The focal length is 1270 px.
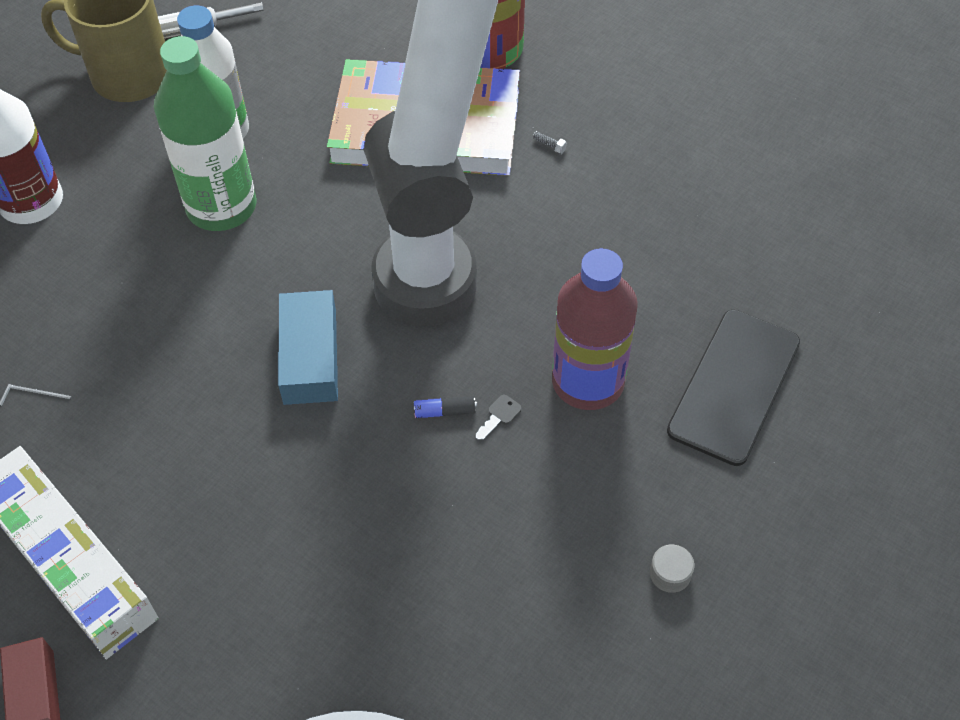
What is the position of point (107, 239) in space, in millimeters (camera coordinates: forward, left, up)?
(1150, 337, 109)

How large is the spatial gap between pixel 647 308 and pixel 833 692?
358 mm

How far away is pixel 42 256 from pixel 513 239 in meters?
0.42

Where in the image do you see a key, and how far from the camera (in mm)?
(499, 415), 1040 mm

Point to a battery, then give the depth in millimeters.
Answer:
(445, 407), 1034 millimeters

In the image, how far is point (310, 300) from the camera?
1.07 m

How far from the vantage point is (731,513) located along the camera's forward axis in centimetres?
99.4

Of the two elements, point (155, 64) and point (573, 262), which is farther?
point (155, 64)

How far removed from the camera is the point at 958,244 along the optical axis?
1140 mm

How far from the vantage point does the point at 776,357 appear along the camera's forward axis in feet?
3.49

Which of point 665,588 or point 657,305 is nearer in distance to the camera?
point 665,588

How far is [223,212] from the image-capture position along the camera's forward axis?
3.723ft

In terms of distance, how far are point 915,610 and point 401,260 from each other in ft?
1.59

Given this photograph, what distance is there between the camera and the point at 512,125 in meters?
1.19

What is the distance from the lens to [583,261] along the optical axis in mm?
935

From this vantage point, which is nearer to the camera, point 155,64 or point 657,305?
point 657,305

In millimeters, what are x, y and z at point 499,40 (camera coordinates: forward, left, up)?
(1226, -19, 309)

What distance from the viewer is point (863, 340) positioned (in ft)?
3.55

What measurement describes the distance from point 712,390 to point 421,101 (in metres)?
0.34
